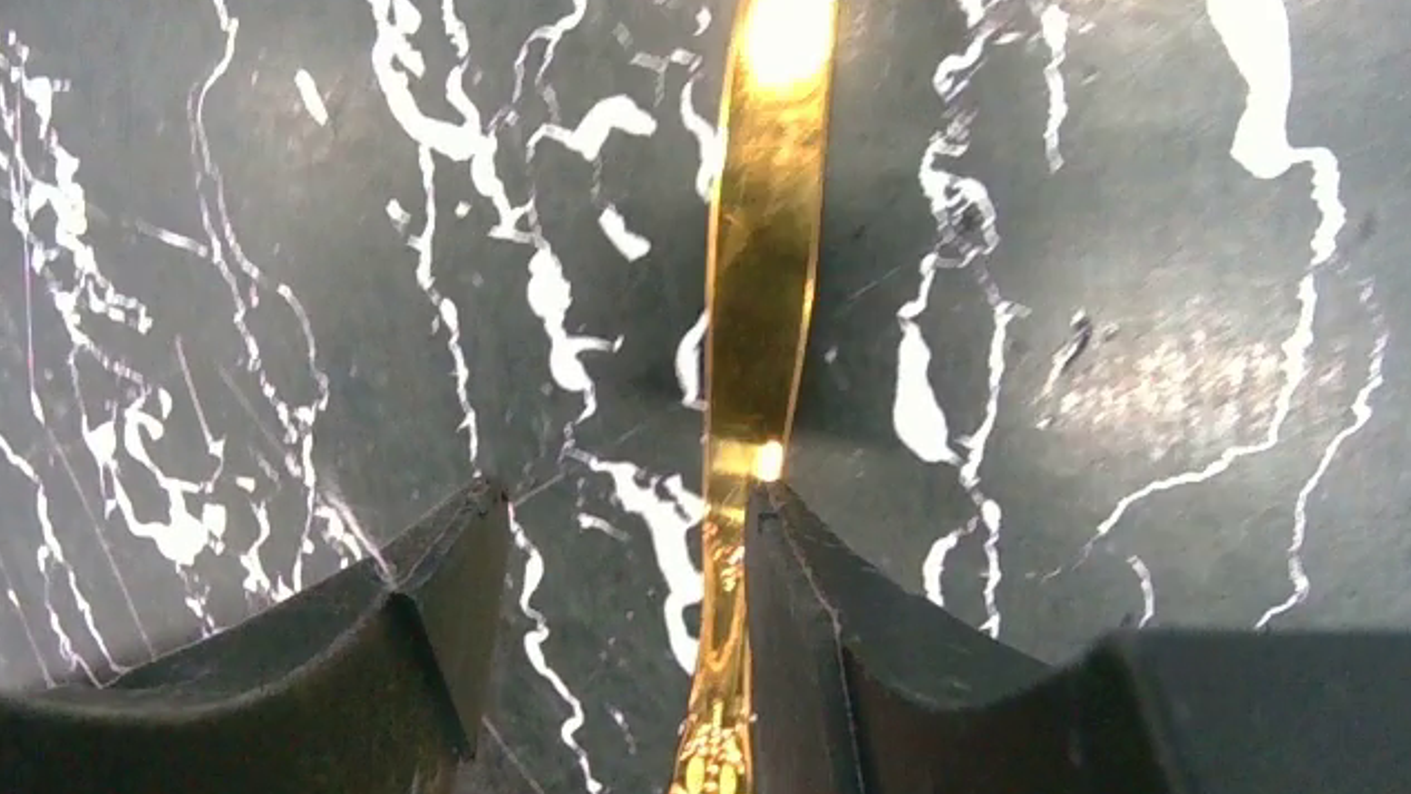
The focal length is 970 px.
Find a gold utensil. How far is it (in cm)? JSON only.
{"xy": [763, 219], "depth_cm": 17.7}
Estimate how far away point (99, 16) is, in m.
0.198
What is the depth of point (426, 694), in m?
0.097
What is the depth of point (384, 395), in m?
0.211
